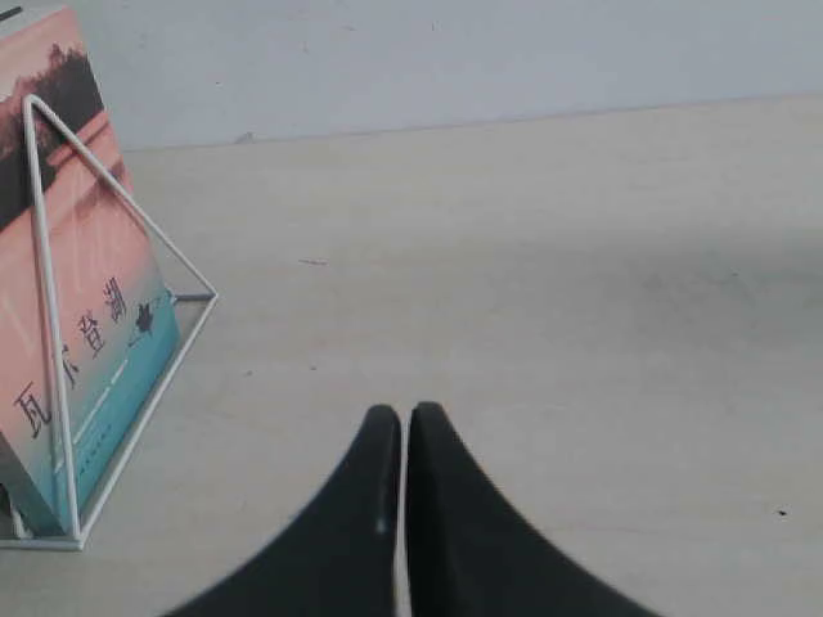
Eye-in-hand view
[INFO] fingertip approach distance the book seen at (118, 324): 22.1 centimetres.
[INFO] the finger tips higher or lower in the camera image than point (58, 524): Higher.
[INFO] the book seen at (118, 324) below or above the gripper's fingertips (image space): Above.
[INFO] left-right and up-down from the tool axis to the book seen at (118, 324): 15.7 centimetres left, 7.2 centimetres down.
